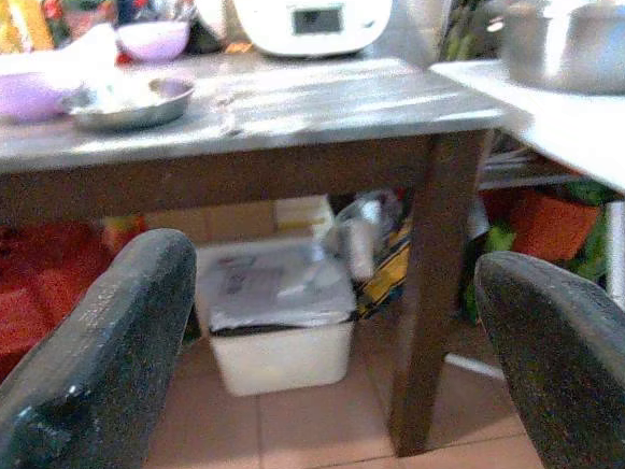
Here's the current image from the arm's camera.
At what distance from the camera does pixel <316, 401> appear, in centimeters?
101.4
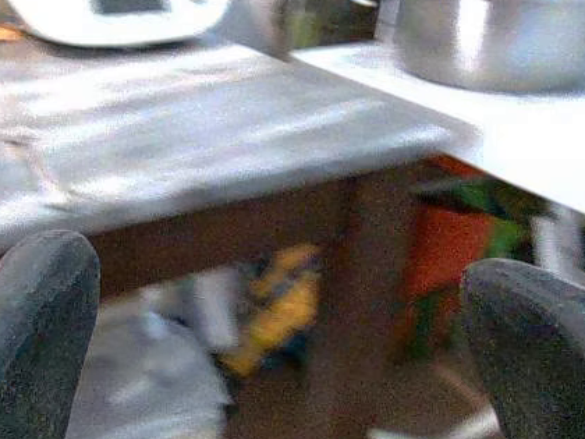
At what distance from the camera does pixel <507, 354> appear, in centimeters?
8.9
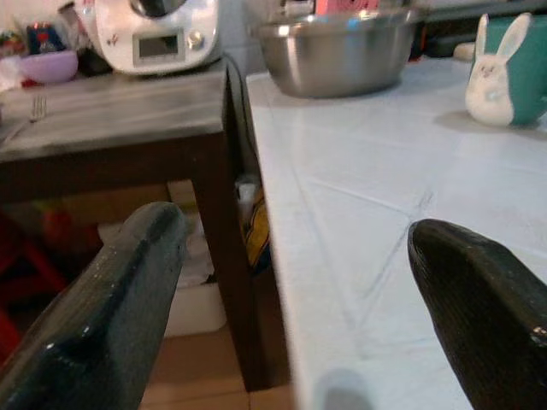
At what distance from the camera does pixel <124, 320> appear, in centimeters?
6.3
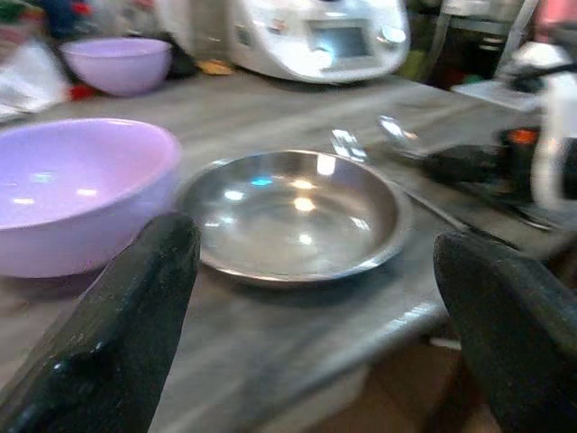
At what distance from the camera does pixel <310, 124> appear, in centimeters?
45.5
